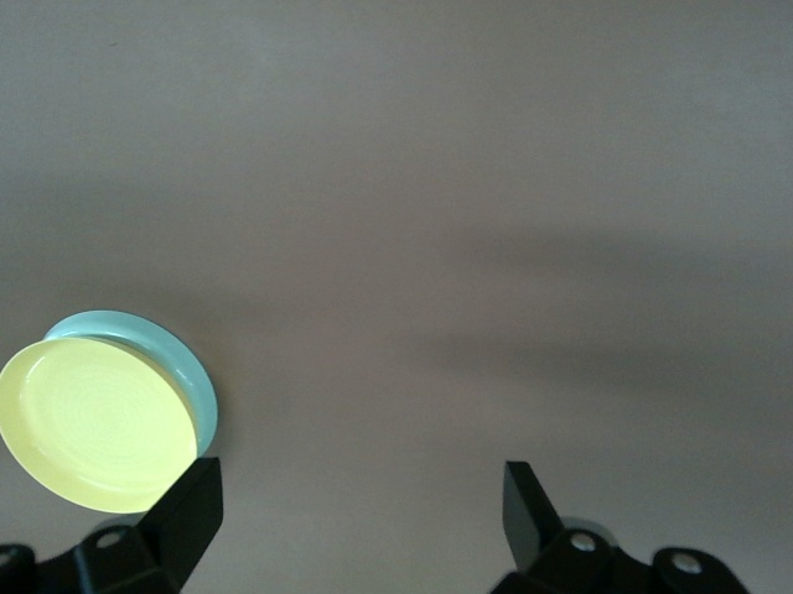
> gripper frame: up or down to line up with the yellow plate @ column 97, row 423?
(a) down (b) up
(a)
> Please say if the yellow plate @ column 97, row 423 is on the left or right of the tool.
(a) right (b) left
(b)
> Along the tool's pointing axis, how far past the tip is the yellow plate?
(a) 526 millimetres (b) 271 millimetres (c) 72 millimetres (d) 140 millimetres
(b)
